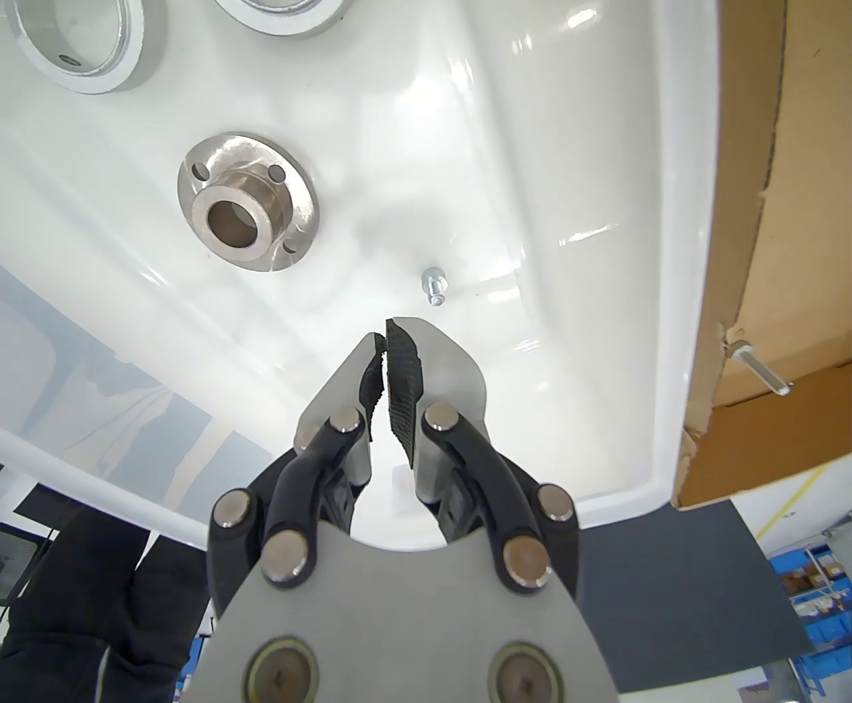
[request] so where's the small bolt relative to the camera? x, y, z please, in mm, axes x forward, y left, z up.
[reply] (160, -12, 27)
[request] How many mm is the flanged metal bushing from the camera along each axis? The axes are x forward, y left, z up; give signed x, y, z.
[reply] (120, 62, 53)
